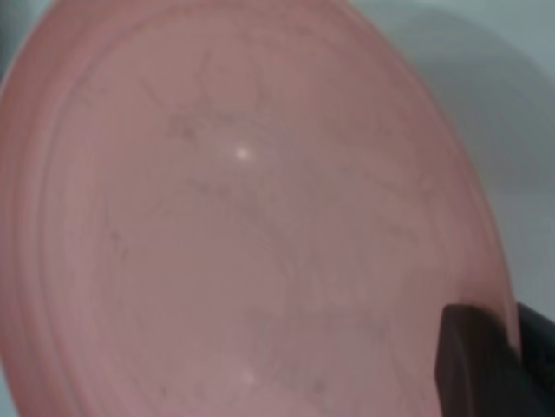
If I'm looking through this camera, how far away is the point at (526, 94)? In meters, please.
Depth: 0.174 meters.
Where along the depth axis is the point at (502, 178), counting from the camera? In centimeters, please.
Around 18.1 centimeters.
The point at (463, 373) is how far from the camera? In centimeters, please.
10.4 centimeters, roughly.
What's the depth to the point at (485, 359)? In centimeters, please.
10.0 centimeters or so.
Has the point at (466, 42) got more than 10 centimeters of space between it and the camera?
Yes.
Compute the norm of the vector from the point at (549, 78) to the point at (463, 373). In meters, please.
~0.111 meters
